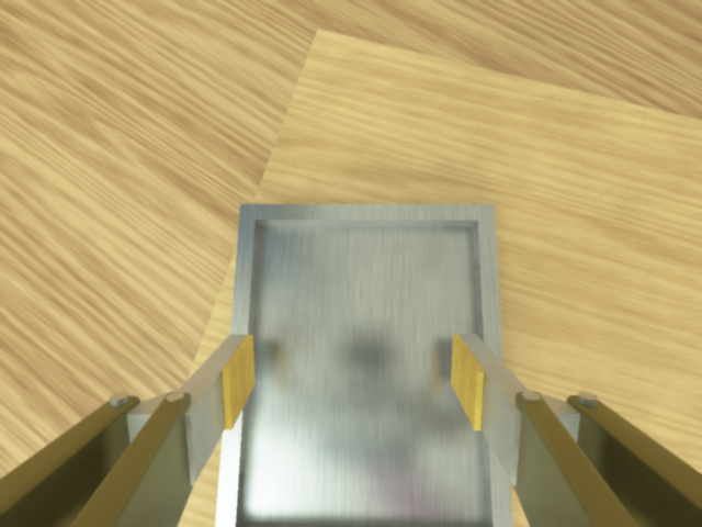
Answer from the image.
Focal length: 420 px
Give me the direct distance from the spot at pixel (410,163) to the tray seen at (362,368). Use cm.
roughly 10.3 centimetres
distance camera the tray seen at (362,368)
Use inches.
roughly 7.4 inches
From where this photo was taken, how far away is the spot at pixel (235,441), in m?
roughly 0.174 metres
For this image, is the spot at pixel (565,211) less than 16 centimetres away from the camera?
no
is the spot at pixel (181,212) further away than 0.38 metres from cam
no
